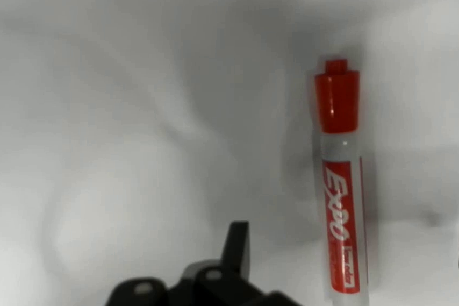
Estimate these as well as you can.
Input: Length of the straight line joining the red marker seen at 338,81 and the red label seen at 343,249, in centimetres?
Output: 7.5cm.
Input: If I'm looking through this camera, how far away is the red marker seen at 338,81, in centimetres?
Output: 15.8cm.
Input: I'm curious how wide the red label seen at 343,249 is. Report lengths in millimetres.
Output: 13mm.
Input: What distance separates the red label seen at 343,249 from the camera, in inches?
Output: 7.2in.
